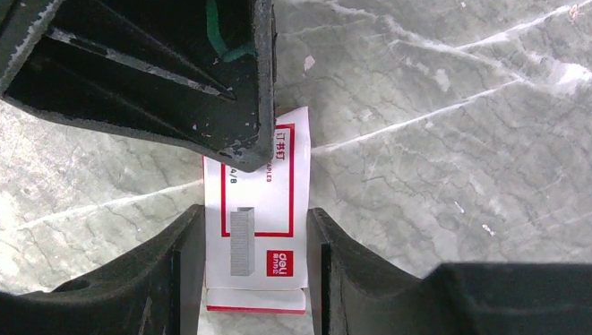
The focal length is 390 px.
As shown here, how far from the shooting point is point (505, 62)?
0.530ft

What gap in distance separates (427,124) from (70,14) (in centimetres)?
13.1

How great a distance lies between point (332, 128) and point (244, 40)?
7.2cm

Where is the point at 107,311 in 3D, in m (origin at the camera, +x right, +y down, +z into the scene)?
(-0.032, 0.024, 0.063)

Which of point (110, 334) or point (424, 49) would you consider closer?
point (110, 334)

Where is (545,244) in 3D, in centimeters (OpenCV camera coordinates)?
(10.9, 3.4, 17.5)

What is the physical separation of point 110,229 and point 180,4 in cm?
10.1

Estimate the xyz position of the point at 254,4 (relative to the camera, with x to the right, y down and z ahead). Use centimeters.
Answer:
(-0.8, -3.3, 7.8)

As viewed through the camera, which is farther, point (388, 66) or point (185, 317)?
point (388, 66)

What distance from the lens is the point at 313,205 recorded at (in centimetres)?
15.8

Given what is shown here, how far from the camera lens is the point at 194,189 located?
0.150 metres

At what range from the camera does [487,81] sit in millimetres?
162

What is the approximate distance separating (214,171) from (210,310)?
5.5 centimetres

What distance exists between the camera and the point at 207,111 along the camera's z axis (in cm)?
10.3

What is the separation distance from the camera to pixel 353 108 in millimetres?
155

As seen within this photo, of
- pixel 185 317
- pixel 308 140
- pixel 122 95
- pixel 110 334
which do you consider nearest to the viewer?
pixel 110 334

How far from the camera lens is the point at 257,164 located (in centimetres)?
12.3

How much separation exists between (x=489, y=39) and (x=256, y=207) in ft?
0.376

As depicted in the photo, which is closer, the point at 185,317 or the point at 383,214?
the point at 185,317

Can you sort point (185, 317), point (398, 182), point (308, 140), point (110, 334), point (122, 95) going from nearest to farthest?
point (110, 334) → point (122, 95) → point (185, 317) → point (308, 140) → point (398, 182)

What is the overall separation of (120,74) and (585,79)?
7.09 inches

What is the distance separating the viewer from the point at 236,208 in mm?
143

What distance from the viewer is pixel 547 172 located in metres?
0.170
